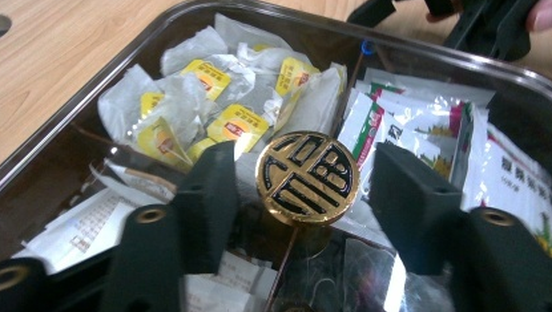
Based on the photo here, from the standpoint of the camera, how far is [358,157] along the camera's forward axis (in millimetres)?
137

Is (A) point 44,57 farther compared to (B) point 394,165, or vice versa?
(A) point 44,57

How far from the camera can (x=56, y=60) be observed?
252 mm

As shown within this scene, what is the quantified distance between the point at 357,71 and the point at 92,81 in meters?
0.15

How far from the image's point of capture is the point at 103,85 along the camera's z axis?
0.15 metres

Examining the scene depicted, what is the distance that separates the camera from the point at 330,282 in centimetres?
12.0

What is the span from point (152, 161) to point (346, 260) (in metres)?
0.10

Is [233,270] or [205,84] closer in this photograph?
[233,270]

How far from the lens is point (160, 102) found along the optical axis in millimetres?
159

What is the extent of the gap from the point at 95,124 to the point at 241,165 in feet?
0.26

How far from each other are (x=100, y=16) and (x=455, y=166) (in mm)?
331

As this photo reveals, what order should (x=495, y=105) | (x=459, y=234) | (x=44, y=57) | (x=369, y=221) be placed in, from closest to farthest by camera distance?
(x=459, y=234), (x=369, y=221), (x=495, y=105), (x=44, y=57)

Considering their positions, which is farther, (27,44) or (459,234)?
(27,44)

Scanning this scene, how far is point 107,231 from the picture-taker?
148mm

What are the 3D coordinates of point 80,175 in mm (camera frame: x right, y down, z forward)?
(-107, 11, 158)

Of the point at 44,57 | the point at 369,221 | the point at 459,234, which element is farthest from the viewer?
the point at 44,57

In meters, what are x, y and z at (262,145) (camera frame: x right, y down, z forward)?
(-0.008, -0.006, 0.173)

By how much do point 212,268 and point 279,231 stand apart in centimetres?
5.5

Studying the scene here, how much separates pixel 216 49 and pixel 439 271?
0.19 meters

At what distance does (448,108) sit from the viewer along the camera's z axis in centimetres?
17.8

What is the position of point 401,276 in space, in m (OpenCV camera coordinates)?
(0.049, 0.047, 0.111)

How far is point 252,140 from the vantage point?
17.1 cm

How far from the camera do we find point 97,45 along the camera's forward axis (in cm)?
26.2
